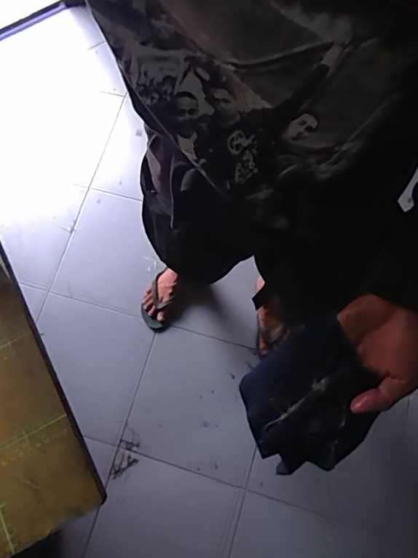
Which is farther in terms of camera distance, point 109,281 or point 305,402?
point 109,281

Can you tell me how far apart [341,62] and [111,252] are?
1.259m

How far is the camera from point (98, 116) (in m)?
1.723

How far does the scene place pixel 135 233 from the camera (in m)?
1.481

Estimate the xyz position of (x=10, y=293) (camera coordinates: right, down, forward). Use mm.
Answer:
(-232, 17, 508)

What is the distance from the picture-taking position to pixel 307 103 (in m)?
0.310

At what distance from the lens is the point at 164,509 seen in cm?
123.2

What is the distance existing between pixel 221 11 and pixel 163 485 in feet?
4.172

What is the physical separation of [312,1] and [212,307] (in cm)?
122.9

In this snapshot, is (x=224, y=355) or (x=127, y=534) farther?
(x=224, y=355)

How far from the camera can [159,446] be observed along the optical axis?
1313mm

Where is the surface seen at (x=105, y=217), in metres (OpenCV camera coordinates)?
(-0.352, -0.210, 1.483)

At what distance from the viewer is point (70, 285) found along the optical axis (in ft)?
4.675

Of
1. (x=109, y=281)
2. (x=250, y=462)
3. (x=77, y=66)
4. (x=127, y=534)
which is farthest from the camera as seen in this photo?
(x=77, y=66)

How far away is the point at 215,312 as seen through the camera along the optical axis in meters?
1.436

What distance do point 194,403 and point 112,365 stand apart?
28.5 cm

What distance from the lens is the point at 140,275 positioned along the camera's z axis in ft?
4.752

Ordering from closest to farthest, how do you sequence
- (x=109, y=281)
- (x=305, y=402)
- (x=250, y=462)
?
1. (x=305, y=402)
2. (x=250, y=462)
3. (x=109, y=281)

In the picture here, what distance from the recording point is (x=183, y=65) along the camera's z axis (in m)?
0.337

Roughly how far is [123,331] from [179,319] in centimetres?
18.4

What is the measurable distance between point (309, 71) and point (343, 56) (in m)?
0.022

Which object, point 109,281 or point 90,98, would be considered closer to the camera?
point 109,281

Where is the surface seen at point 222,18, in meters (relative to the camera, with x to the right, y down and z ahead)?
(0.008, -0.152, 0.254)
